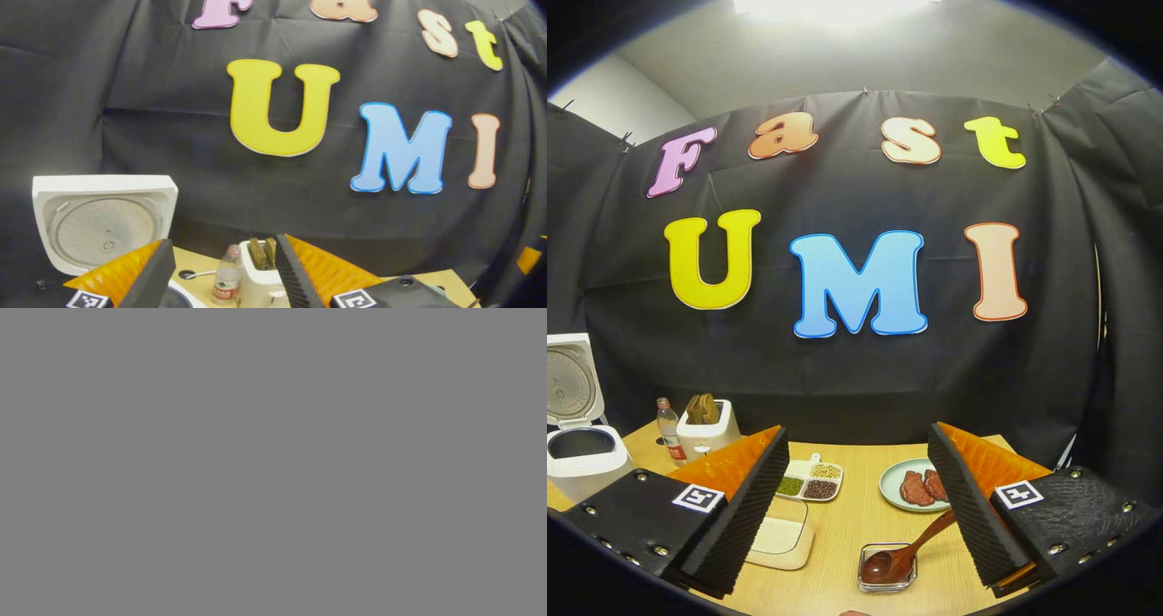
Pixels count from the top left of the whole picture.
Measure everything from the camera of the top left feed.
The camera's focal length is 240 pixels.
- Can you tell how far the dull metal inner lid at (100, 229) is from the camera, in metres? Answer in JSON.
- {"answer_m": 0.321}
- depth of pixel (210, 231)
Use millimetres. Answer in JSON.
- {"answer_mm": 795}
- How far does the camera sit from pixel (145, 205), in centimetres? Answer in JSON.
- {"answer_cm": 38.5}
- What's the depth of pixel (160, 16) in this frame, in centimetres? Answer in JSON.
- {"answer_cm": 74.9}
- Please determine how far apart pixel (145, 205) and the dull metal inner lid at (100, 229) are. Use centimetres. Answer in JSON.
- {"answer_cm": 10.5}
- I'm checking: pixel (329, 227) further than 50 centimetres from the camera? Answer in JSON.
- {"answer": true}
